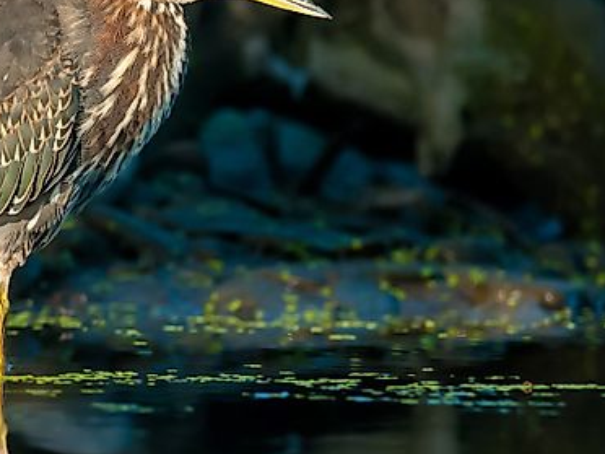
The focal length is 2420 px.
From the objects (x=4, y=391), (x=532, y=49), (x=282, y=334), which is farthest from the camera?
(x=532, y=49)

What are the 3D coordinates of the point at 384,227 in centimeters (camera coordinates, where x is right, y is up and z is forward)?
(43, 0, 1270)

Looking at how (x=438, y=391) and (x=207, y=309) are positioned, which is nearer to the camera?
(x=438, y=391)

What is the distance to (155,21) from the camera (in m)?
8.96

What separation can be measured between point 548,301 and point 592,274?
1.36 meters

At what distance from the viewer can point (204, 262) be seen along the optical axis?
1168cm

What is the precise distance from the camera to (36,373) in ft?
28.2

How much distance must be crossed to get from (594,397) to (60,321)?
296 cm

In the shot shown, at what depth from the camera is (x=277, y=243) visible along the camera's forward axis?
39.6 ft

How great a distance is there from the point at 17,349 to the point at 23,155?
1085 millimetres

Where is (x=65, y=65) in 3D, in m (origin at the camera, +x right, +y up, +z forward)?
(-0.86, 0.59, 8.77)

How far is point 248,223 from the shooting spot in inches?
486

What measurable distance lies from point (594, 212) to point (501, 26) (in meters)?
1.14

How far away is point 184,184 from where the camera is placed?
12.8m

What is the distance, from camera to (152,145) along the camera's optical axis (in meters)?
12.9

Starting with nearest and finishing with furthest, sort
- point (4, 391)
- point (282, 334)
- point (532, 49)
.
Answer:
point (4, 391)
point (282, 334)
point (532, 49)

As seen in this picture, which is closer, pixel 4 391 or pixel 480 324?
pixel 4 391

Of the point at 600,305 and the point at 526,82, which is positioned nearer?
the point at 600,305

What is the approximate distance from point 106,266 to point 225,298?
0.80 metres

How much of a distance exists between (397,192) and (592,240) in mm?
1098

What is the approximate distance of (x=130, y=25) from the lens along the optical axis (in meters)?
8.94

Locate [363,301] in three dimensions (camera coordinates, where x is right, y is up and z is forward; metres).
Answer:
(0.28, -0.34, 11.13)

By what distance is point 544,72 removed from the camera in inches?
523
